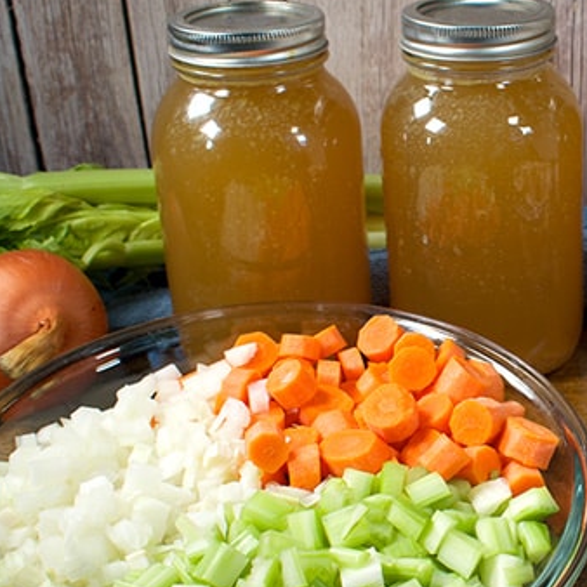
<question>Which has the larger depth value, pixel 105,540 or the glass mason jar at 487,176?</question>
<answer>glass mason jar at 487,176</answer>
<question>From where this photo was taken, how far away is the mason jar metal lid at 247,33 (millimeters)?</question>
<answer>850</answer>
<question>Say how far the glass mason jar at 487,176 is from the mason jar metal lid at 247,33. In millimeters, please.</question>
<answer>130</answer>
